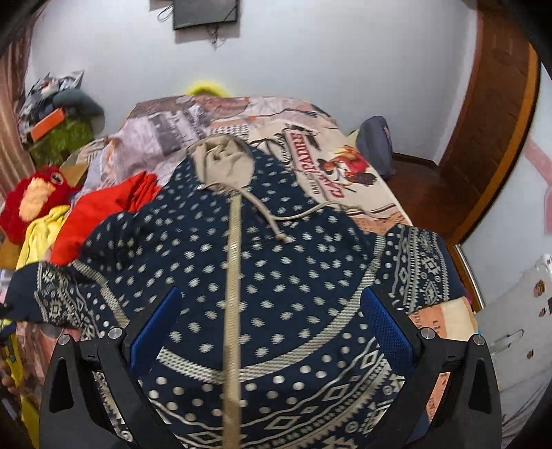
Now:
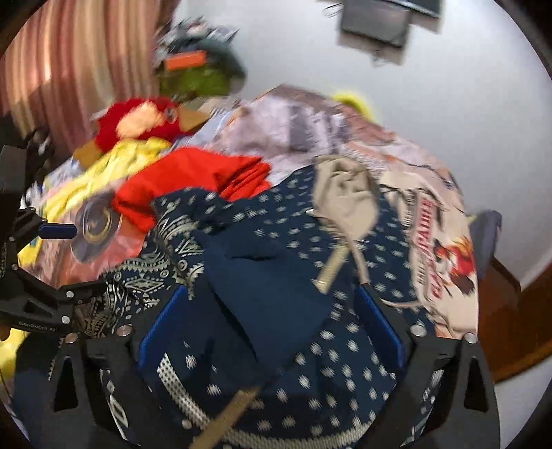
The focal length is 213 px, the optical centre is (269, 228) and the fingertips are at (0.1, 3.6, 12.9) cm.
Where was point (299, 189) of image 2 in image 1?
[185, 177]
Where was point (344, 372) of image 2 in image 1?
[292, 282]
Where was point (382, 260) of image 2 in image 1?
[273, 192]
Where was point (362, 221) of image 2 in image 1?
[243, 174]
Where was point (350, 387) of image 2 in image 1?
[306, 289]
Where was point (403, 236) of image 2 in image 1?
[284, 168]
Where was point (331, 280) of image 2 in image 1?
[239, 223]
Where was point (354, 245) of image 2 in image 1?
[242, 190]
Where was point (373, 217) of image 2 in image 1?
[251, 166]
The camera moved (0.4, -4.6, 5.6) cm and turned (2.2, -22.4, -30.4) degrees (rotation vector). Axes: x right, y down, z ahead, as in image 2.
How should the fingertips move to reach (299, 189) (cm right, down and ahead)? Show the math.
In image 1: (185, 177)
Lens distortion: too large to triangulate
Estimated depth ~ 35.9 cm
Right of the camera ~ 5.2 cm
Down from the camera ~ -6.7 cm
Offset = (right, down, depth) - fingertips = (5.2, -6.7, 35.9) - (0.1, 3.6, 12.9) = (5.1, -10.3, 23.0) cm
If I closed now, would that point be between the fingertips? no
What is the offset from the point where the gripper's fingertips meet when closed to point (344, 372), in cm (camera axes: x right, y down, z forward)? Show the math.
In image 1: (292, 282)
Lens distortion: too large to triangulate
Estimated depth ~ 16.7 cm
Right of the camera ~ 7.5 cm
Down from the camera ~ 14.3 cm
Offset = (right, down, depth) - fingertips = (7.5, 14.3, 16.7) - (0.1, 3.6, 12.9) = (7.4, 10.7, 3.8) cm
If I closed now, would that point be between the fingertips? no
